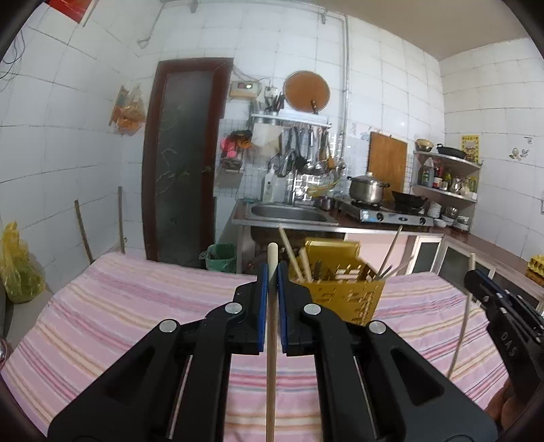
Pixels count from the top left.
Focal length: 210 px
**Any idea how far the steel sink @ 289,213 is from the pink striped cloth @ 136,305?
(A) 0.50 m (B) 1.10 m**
B

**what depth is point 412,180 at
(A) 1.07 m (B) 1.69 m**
B

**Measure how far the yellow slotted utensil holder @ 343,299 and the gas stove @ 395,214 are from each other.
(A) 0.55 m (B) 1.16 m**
B

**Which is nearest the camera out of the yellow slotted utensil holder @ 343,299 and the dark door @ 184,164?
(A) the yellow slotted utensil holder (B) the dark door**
A

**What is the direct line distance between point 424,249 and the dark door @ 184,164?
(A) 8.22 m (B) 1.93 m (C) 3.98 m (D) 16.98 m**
B

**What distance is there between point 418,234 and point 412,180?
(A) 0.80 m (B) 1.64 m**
A

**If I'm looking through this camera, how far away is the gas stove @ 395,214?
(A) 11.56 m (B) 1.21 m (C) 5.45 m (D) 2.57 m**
B

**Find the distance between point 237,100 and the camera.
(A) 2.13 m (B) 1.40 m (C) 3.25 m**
B

